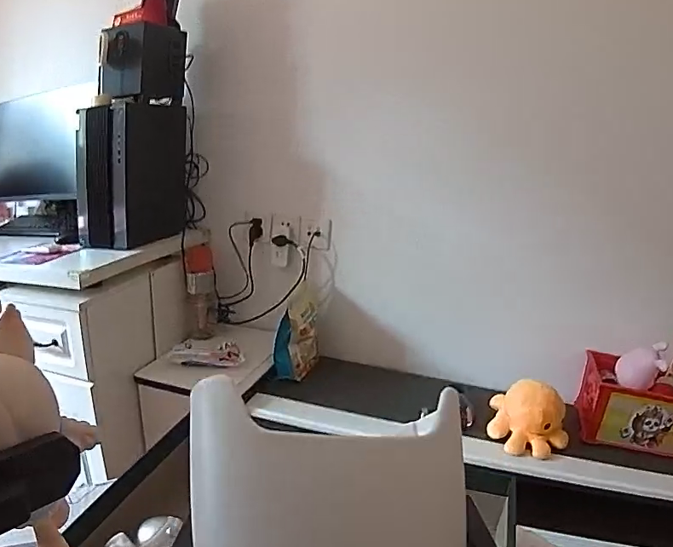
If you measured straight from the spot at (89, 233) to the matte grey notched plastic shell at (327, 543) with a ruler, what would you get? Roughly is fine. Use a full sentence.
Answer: The segment joining the spot at (89, 233) and the matte grey notched plastic shell at (327, 543) has a length of 4 feet.
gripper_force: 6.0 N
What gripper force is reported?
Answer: 6.0 N
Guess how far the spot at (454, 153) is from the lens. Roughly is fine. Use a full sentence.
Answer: The estimated depth of the spot at (454, 153) from the camera is 4 feet.
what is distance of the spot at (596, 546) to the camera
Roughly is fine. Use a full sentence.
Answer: The distance between the camera and the spot at (596, 546) comes out to 3 feet.
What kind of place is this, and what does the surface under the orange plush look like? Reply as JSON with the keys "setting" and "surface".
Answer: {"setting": "indoor room", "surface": "low dark top with a white front edge"}
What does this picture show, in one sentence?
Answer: It shows the corner of a room with a computer desk, wall sockets with cables, and a low unit with toys on it.
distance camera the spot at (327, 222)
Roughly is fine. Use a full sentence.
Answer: From the viewpoint of this photo, the spot at (327, 222) is 5 feet away.
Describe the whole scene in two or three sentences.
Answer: A white desk on the left holds a monitor and a black computer tower, with black cables hanging down to wall sockets. Along a plain pale wall runs a low dark surface with a white edge, holding an orange octopus plush and a red box with a pink toy in it. A pale plastic piece with two raised corners stands in the foreground.
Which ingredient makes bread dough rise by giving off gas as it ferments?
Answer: Yeast
